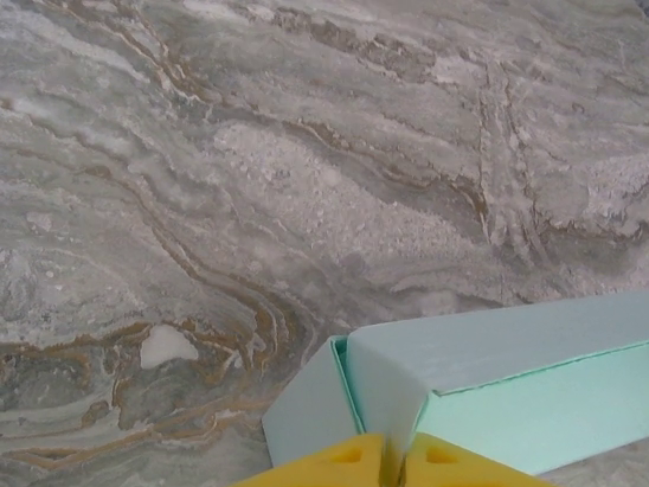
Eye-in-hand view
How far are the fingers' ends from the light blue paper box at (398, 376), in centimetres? 1.7
